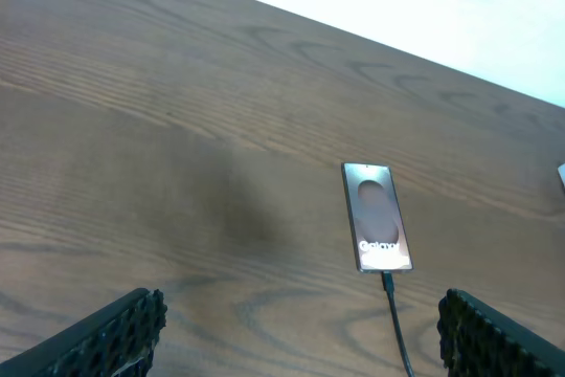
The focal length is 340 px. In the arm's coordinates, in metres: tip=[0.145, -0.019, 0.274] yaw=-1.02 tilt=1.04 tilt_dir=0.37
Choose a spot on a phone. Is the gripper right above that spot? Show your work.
Phone: at (375, 215)
Spot straight below the gripper: (210, 373)
Error right in the picture ≈ 0.194 m
Error up in the picture ≈ 0.200 m
Picture right, in the arm's axes = (cos(yaw), sin(yaw)) = (cos(-1.02), sin(-1.02)) = (0.523, -0.852)
Picture up, in the arm's axes = (-sin(yaw), cos(yaw)) = (0.852, 0.523)
Move = error right × picture right + error up × picture up = 0.194 × (0.523, -0.852) + 0.200 × (0.852, 0.523) = (0.272, -0.061) m
Goal = tip + move = (0.145, -0.019) + (0.272, -0.061) = (0.417, -0.080) m
Distance to move = √(0.272² + (-0.061)²) = 0.279 m
Lined up (within 0.02 m)? 0.279 ≥ 0.02, so no
